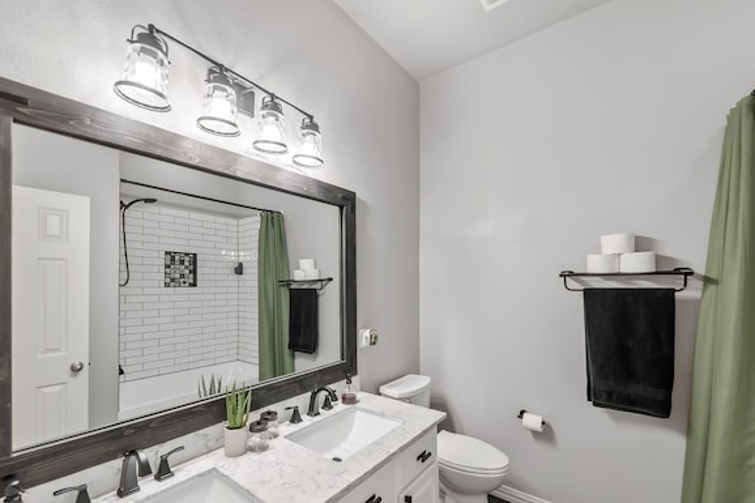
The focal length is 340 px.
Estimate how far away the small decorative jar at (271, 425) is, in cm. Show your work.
Edges: (268, 409), (270, 438)
Actual size ≈ 11.7 cm
Size in pixels = √((270 - 268)² + (438 - 409)²) = 29 px
Depth = focal length × actual size / size in pixels = 340 × 11.7 / 29 = 137.2 cm
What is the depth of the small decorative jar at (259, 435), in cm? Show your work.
Edges: (259, 419), (259, 451)
Actual size ≈ 12.2 cm
Size in pixels = 451 - 419 = 32 px
Depth = focal length × actual size / size in pixels = 340 × 12.2 / 32 = 129.6 cm
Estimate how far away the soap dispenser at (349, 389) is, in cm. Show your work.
Edges: (349, 373), (349, 405)
Actual size ≈ 15.8 cm
Size in pixels = 405 - 373 = 32 px
Depth = focal length × actual size / size in pixels = 340 × 15.8 / 32 = 167.9 cm
